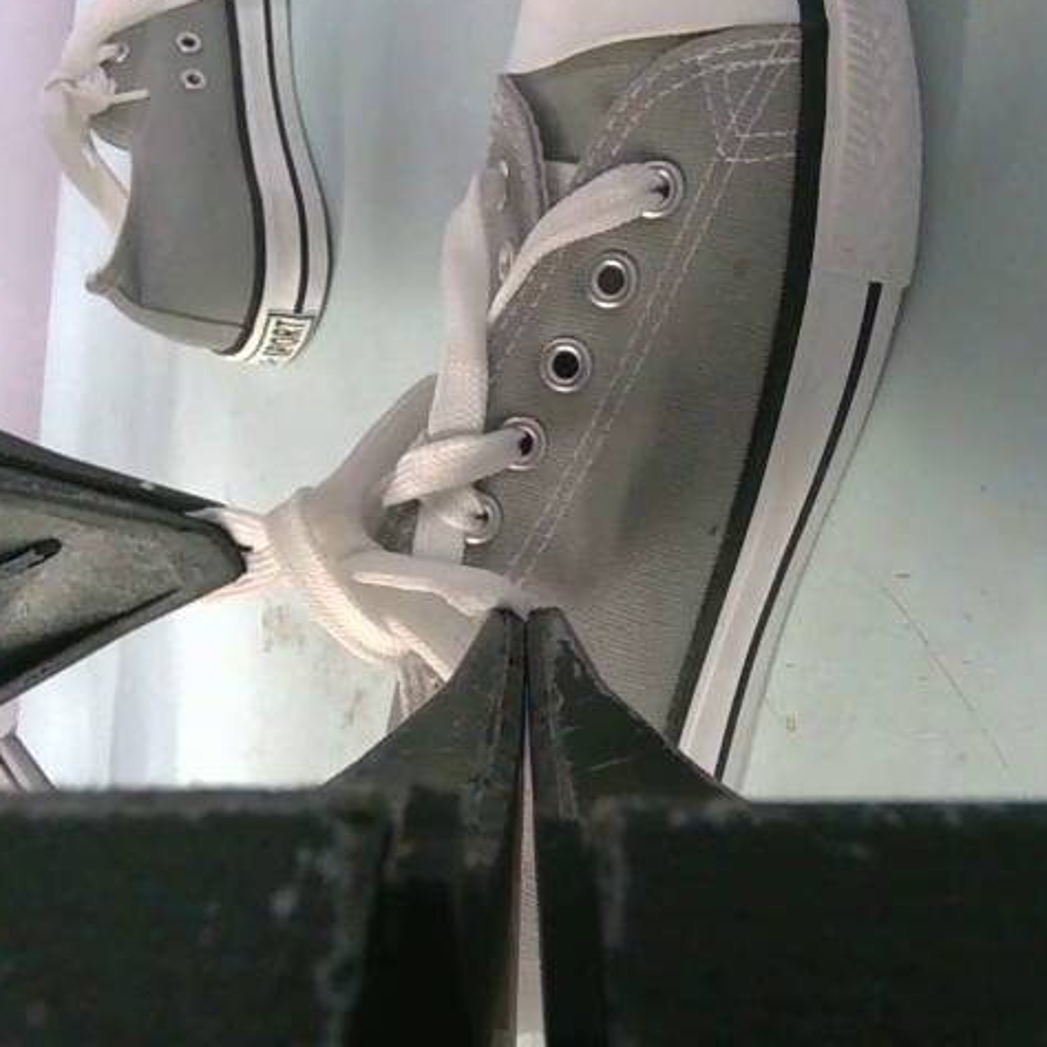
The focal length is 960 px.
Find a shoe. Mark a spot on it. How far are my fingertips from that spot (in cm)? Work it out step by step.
Where the fingertips would meet: pixel (524, 633), depth ~ 14.9 cm
Shoe: pixel (173, 80), depth ~ 32.9 cm
Forward = object depth - fingertip depth = 32.9 - 14.9 = 18.0 cm
Right of the fingertips ~ -12.3 cm
Down from the fingertips ~ -17.0 cm
Total distance = sqrt(forward**2 + right**2 + down**2) = sqrt(18.0**2 + (-12.3)**2 + (-17.0)**2) = 27.6 cm
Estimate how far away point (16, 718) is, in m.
0.677
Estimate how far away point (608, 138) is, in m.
0.163
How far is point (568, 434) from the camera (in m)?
0.171
